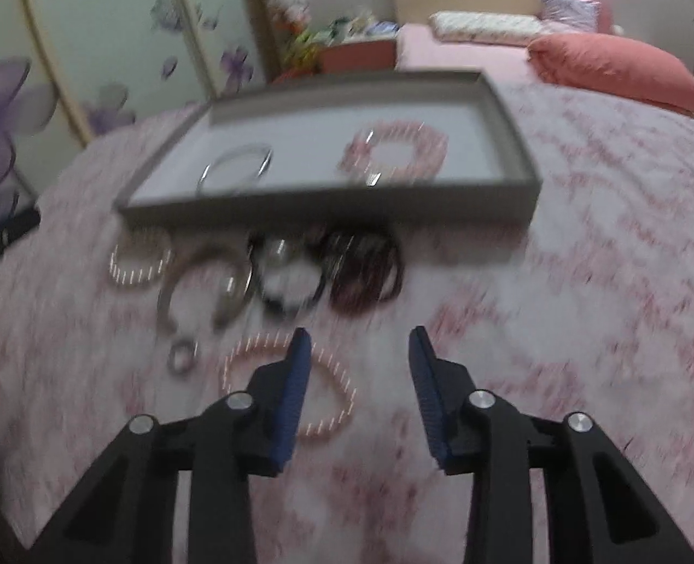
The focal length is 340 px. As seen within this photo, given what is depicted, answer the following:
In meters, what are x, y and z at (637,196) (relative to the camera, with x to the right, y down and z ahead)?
(0.231, -0.063, 0.185)

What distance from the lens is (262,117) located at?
1.134 ft

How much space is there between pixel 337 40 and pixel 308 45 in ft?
0.68

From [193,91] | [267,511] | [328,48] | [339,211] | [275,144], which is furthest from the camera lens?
[328,48]

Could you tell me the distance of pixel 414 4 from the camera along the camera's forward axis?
1480mm

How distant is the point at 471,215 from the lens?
0.19 metres

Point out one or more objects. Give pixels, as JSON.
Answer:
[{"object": "black bracelet", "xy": [281, 275]}, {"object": "thin pink pearl bracelet", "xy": [328, 407]}, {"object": "small ring", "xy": [182, 354]}]

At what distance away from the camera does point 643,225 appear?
0.17 metres

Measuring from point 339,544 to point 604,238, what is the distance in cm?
22.6

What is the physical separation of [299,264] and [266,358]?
2.44 inches

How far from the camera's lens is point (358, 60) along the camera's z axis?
1634 millimetres

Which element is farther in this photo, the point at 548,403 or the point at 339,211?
the point at 339,211

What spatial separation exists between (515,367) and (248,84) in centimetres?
207.7

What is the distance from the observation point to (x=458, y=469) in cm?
6.6

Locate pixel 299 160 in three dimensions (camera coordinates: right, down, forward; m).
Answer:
(-0.041, -0.102, 0.271)

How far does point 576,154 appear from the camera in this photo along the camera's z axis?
8.88 inches

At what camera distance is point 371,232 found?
0.665 feet
